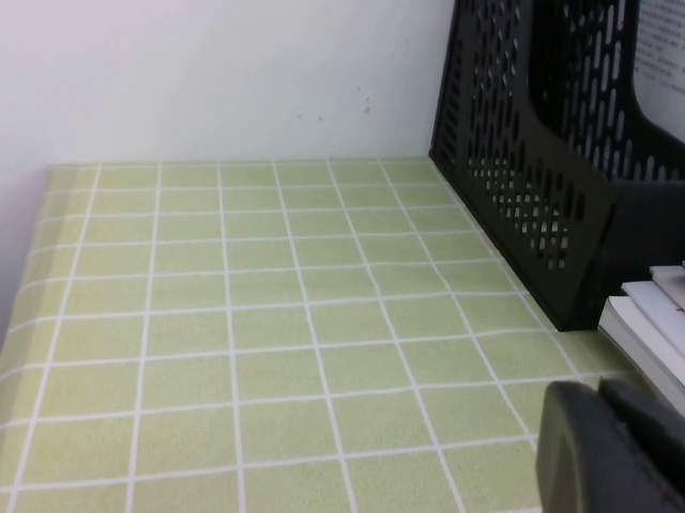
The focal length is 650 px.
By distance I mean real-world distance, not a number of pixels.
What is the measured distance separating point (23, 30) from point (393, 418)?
0.43 meters

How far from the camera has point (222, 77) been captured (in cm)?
58.3

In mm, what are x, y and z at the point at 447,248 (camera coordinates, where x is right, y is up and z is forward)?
(81, 11, 515)

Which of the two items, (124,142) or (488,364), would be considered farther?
(124,142)

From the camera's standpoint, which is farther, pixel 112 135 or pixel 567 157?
pixel 112 135

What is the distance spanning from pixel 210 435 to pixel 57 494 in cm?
7.6

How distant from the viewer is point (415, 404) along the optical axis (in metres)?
0.37

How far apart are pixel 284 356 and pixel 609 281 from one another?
207 millimetres

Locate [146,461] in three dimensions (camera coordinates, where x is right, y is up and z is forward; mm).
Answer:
(-99, -99, 327)

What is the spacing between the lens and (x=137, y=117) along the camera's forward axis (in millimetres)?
589

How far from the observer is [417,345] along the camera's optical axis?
416 millimetres

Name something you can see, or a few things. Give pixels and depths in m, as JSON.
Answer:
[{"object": "holder", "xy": [524, 160], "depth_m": 0.472}]

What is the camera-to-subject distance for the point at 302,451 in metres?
0.34

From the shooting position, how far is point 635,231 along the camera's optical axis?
0.39 meters

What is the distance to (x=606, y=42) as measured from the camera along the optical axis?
49.1 centimetres

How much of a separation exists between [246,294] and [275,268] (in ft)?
0.12

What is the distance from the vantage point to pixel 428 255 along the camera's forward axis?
50.5cm
